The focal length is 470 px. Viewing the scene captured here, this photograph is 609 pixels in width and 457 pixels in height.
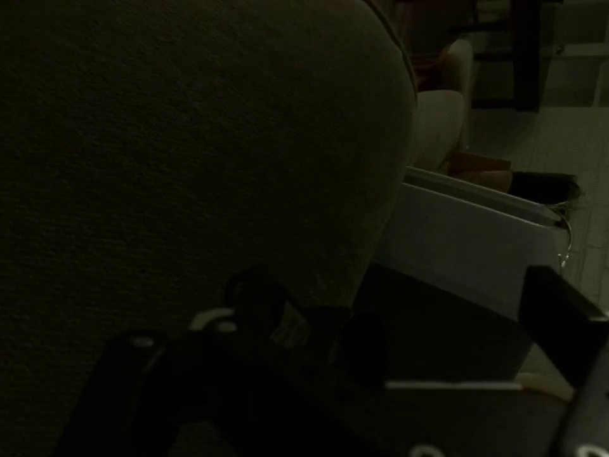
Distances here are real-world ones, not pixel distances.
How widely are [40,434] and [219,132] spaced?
0.16 m

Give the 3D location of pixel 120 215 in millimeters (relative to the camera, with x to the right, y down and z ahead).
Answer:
(-85, -6, 216)

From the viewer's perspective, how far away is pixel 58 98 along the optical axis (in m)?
0.23

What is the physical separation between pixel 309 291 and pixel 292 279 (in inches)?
0.65

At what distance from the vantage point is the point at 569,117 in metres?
2.13

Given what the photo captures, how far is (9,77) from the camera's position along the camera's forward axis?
9.16 inches

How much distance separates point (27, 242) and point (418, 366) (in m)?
0.39

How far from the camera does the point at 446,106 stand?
1230 mm

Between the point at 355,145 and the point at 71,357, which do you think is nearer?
the point at 71,357

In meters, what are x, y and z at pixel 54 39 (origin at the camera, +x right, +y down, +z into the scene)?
(-0.131, -0.099, 0.245)

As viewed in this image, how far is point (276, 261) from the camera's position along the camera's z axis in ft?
0.84

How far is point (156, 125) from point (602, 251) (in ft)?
6.28

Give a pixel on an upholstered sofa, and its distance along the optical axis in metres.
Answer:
(163, 159), 0.232 metres

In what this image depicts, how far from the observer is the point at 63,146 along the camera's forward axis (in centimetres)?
21.9

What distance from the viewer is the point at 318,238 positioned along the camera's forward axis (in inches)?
11.10

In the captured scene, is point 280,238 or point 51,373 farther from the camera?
point 280,238

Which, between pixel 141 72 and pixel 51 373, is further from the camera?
pixel 141 72

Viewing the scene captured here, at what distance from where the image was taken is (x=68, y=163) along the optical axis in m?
0.22
